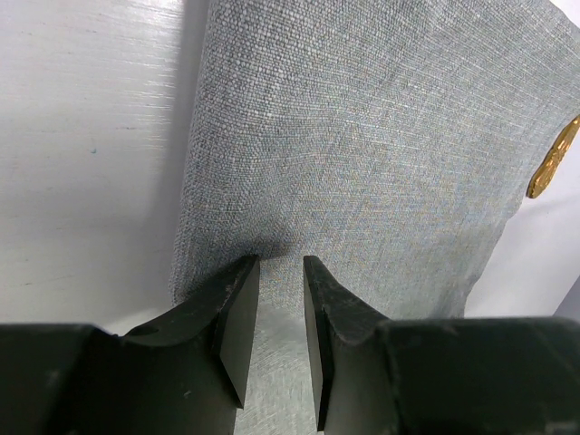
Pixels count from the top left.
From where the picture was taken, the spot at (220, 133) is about 0.11 m away.
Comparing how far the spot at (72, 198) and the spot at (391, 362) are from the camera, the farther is the spot at (72, 198).
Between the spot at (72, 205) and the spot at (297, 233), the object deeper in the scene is the spot at (297, 233).
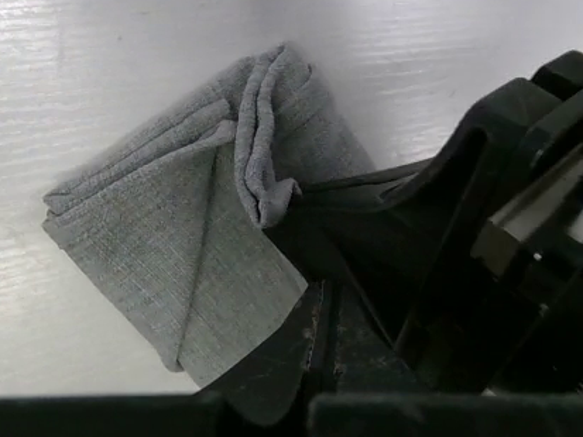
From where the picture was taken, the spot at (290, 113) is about 0.20 m away.
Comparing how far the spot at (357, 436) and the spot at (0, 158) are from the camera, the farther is the spot at (0, 158).
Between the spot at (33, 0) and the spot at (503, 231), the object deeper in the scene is the spot at (33, 0).
